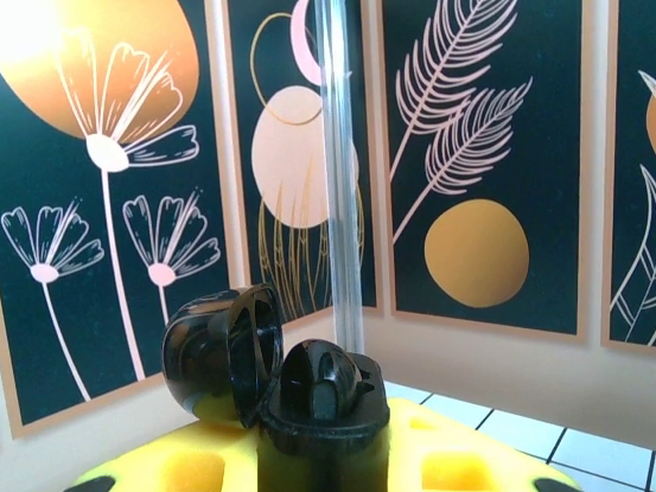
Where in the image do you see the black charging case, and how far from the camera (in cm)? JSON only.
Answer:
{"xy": [322, 443], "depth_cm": 6.4}

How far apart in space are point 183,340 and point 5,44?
1.843 feet

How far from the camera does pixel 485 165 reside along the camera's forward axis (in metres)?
0.746

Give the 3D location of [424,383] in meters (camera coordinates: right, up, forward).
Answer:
(0.177, -0.255, 0.866)

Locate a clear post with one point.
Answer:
[342,146]

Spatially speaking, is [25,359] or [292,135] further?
[292,135]

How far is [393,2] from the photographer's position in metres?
0.801

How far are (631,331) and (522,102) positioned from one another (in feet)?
1.179

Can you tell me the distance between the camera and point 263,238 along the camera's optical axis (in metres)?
0.780

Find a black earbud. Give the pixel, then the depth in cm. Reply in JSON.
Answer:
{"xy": [330, 383], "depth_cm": 6.9}

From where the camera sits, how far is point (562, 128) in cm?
67.1

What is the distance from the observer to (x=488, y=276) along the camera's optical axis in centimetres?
77.1

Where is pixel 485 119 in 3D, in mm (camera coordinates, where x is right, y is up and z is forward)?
(244, 197, 735)

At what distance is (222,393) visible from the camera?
68 mm

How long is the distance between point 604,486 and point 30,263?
687mm

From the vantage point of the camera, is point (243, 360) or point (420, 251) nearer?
point (243, 360)

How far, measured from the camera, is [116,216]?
1.907 ft

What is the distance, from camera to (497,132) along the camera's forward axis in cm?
72.7

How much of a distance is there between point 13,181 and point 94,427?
1.005 ft

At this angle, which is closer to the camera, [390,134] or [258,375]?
[258,375]
